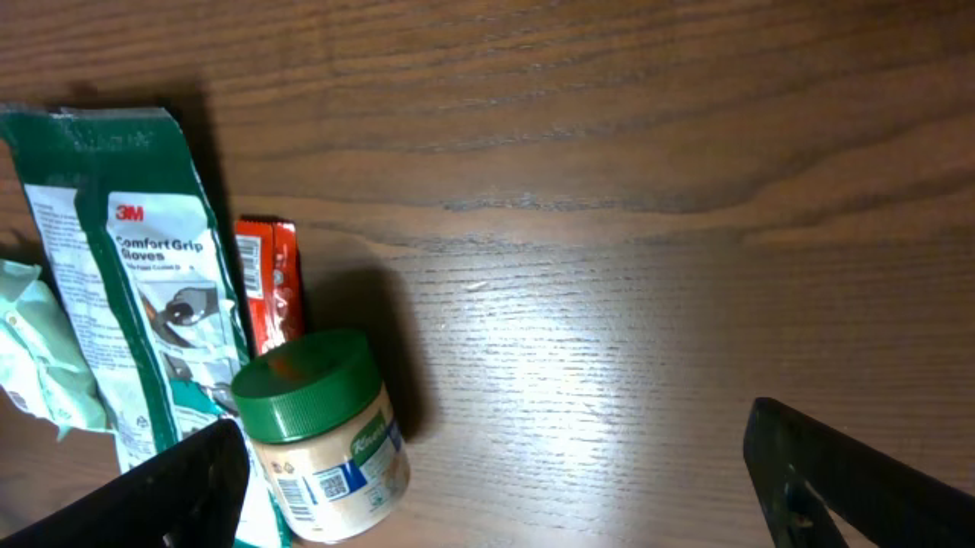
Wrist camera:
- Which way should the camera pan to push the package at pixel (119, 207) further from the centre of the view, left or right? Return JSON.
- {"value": "right"}
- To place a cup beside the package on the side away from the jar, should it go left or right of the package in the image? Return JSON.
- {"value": "left"}
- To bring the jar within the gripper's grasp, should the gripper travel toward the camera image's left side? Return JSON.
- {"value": "yes"}
